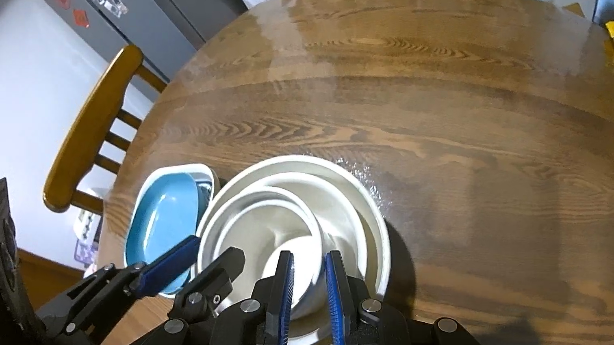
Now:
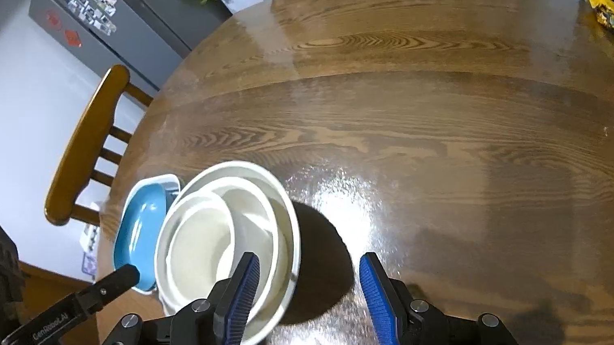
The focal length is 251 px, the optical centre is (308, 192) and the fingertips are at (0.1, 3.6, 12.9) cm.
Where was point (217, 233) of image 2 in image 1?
[268, 235]
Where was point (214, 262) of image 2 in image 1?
[261, 261]
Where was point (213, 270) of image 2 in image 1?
[259, 269]
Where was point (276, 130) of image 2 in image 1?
[324, 126]
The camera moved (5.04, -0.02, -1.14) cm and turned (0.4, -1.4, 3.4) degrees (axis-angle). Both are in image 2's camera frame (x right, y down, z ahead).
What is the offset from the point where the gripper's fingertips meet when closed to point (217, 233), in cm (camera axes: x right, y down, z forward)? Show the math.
Same point in image 1: (268, 235)
Lens distortion: too large to triangulate
Depth ~ 19.2 cm
Right of the camera ~ -7.4 cm
Down from the camera ~ 3.3 cm
Offset = (right, down, depth) - fingertips = (-7.4, 3.3, 19.2) - (0.1, 3.6, 12.9) = (-7.5, -0.3, 6.3) cm
Between the fingers? no
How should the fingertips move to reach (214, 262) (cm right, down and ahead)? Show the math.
Same point in image 1: (261, 261)
Lens distortion: too large to triangulate
Depth ~ 19.8 cm
Right of the camera ~ -8.1 cm
Down from the camera ~ 6.0 cm
Offset = (right, down, depth) - fingertips = (-8.1, 6.0, 19.8) - (0.1, 3.6, 12.9) = (-8.2, 2.4, 6.9) cm
Between the fingers? no
